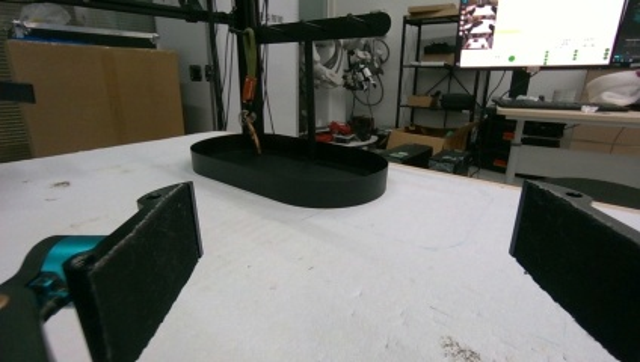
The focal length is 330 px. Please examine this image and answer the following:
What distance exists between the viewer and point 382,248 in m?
0.26

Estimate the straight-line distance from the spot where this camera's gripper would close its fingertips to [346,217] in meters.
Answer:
0.20

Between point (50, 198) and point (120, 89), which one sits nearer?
point (50, 198)

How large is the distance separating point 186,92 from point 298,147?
6.825 feet

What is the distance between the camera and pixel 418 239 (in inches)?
10.81

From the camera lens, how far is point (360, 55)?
3.03 metres

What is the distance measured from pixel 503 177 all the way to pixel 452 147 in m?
0.45

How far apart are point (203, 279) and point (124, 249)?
0.569 ft

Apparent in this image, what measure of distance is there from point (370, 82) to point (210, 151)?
8.965ft

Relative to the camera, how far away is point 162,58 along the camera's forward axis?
1836mm

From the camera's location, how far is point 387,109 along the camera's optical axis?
3.36m

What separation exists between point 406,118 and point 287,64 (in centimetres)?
163.4

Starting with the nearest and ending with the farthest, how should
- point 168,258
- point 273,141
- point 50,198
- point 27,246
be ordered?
1. point 168,258
2. point 27,246
3. point 50,198
4. point 273,141

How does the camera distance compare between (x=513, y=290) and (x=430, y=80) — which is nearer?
(x=513, y=290)

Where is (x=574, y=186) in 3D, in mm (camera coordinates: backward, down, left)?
(-980, 18, -766)

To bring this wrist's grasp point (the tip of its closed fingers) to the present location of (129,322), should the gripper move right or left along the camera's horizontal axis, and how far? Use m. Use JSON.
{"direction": "left", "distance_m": 0.045}

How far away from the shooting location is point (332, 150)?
18.85 inches

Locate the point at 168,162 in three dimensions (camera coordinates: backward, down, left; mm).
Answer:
(-495, -28, 229)

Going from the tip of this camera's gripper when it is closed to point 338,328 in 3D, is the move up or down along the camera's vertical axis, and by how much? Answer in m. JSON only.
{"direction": "down", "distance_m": 0.074}

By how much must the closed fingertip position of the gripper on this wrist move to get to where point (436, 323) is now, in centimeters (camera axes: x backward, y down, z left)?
(-7.1, 7.4, -5.7)

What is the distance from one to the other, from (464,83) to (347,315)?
3.19 m

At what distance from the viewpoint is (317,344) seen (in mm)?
169

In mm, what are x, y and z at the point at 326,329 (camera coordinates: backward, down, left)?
(-179, 81, -4)

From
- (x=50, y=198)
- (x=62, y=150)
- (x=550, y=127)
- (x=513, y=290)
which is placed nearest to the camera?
(x=513, y=290)

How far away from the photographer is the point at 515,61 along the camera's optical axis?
4.804 ft

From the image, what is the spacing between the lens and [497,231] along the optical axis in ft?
0.95

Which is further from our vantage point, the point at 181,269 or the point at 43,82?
the point at 43,82
